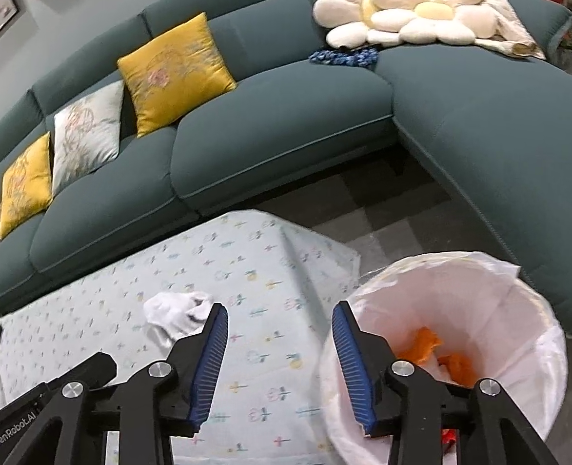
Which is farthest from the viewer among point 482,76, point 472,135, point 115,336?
point 482,76

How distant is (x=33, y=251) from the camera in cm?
87.1

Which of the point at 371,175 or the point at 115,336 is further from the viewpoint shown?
the point at 371,175

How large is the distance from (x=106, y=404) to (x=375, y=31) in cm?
131.4

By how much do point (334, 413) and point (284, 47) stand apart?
1266mm

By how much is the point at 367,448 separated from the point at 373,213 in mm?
863

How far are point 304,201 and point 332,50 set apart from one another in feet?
2.179

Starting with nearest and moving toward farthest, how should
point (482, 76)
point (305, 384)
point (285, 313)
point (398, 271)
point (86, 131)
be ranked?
point (305, 384) < point (398, 271) < point (285, 313) < point (482, 76) < point (86, 131)

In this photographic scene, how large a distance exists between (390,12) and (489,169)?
894 millimetres

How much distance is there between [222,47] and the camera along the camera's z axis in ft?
3.506

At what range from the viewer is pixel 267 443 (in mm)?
248

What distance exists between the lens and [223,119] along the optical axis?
0.884 metres

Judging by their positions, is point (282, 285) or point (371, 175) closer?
point (282, 285)

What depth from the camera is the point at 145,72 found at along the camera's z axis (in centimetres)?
98.8

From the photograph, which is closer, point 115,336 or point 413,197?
point 115,336

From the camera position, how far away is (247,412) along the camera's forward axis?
0.910ft

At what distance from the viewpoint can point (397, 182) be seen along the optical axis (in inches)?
41.47

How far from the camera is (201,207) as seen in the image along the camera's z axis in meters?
0.891

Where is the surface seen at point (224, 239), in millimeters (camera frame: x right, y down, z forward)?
(-96, 11, 466)

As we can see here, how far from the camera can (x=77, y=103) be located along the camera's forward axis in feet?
3.326

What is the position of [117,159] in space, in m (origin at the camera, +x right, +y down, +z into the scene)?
(-0.618, -0.270, 0.968)

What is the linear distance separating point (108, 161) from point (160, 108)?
0.936ft

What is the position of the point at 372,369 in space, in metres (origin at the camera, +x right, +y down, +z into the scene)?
(0.027, 0.042, 0.084)
